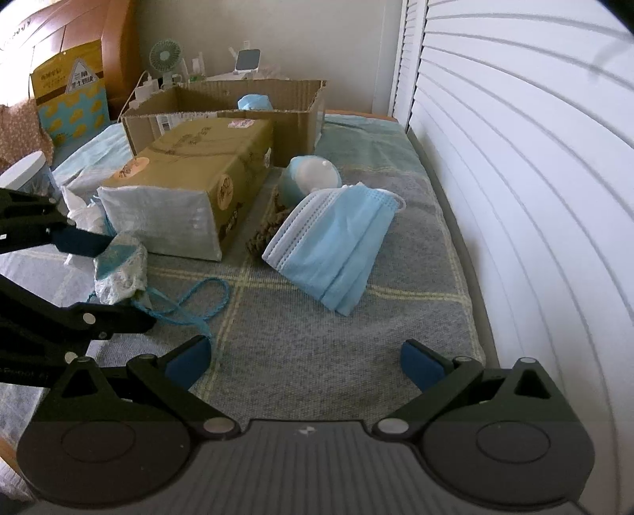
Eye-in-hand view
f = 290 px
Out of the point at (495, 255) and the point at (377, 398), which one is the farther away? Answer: the point at (495, 255)
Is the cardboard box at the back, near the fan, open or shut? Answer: It is open at the top.
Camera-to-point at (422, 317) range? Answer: 17.1 centimeters
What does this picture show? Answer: It shows a gripper's view of a blanket-covered surface holding cardboard boxes, a blue face mask and other small items, beside a white slatted panel.
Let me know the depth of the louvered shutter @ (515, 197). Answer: 15.6 centimeters
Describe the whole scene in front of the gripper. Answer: A grey blanket with pale yellow lines is spread over a flat surface like a bed or table, with cardboard boxes, a light blue face mask and some blue cord on it. White slatted panels run along the right side, and a small fan stands in the background. Black gripper parts with blue pads show at the bottom and left edges.
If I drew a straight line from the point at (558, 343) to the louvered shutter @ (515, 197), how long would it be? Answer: 10.0 centimeters
